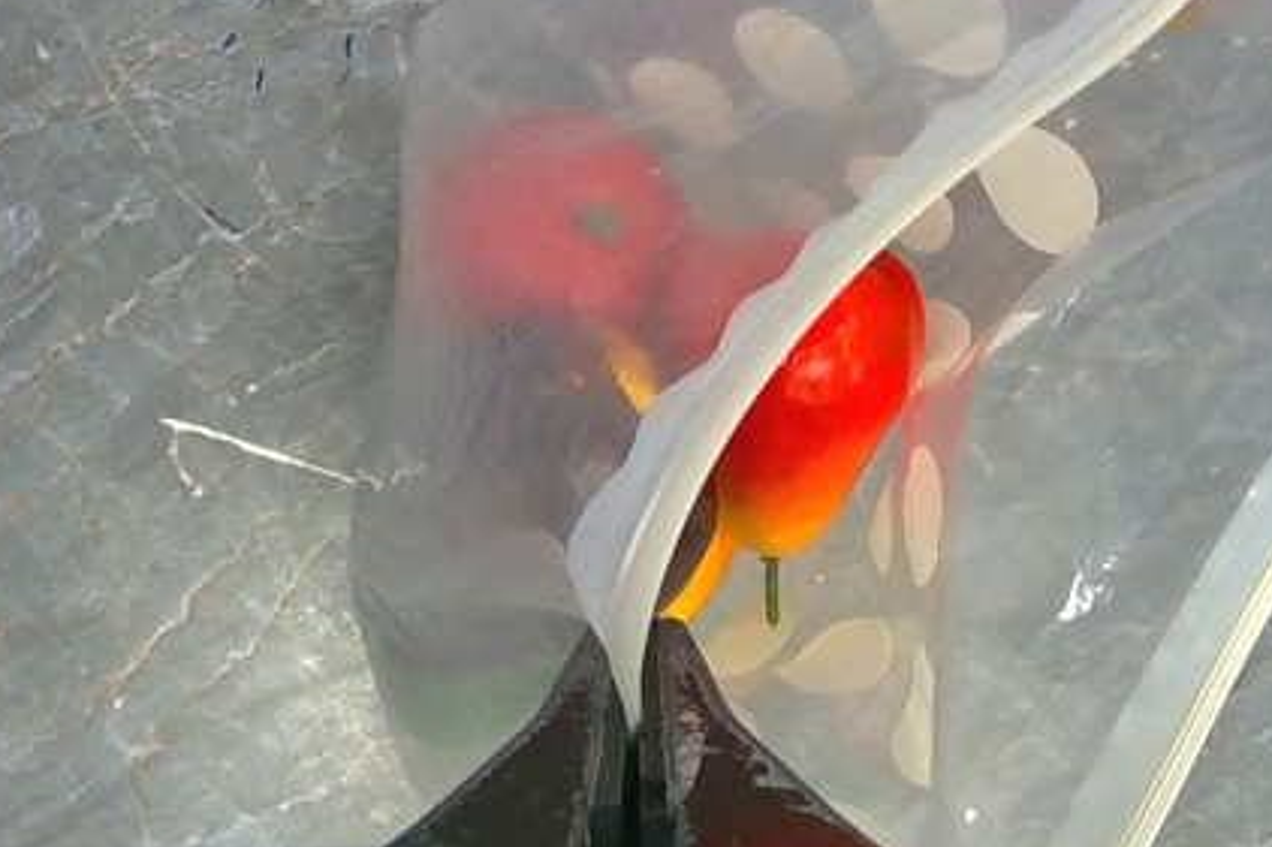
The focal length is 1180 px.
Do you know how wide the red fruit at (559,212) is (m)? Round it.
About 0.08 metres.
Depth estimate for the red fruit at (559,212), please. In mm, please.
Roughly 347 millimetres.
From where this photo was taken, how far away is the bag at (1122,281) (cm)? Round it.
I'd say 38 centimetres.
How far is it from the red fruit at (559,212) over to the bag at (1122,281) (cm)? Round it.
About 18 centimetres.
